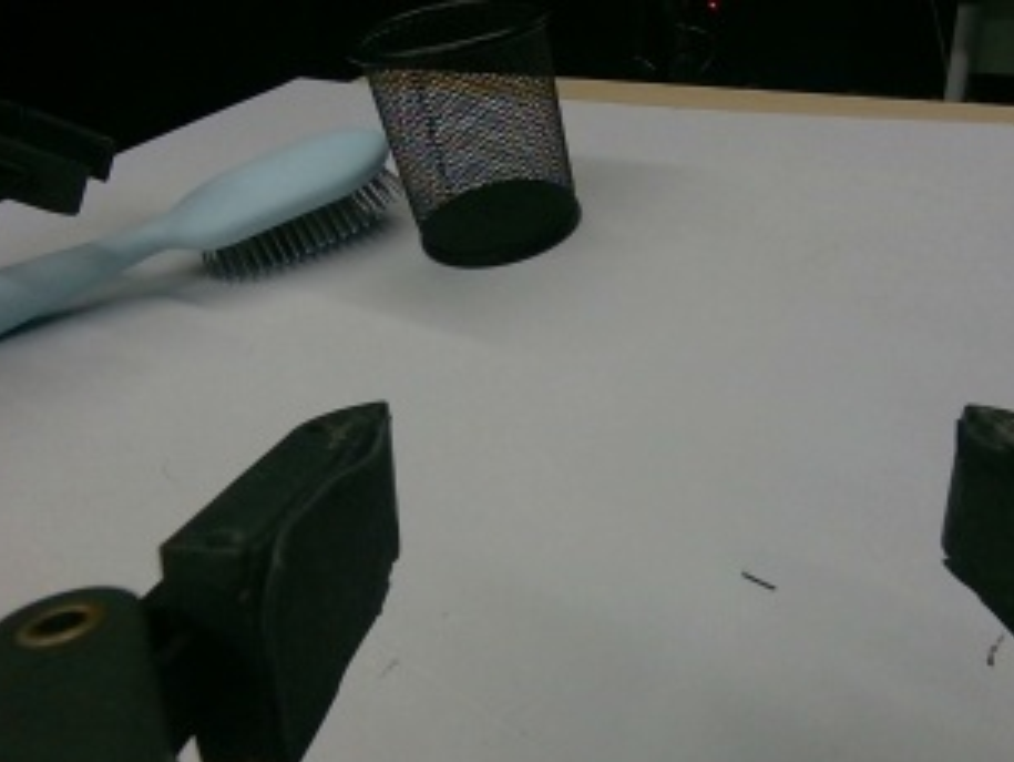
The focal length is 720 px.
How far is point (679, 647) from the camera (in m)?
0.182
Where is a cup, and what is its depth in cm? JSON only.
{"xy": [453, 58], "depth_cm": 28.3}
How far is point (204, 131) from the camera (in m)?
0.567
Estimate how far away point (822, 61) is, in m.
1.625
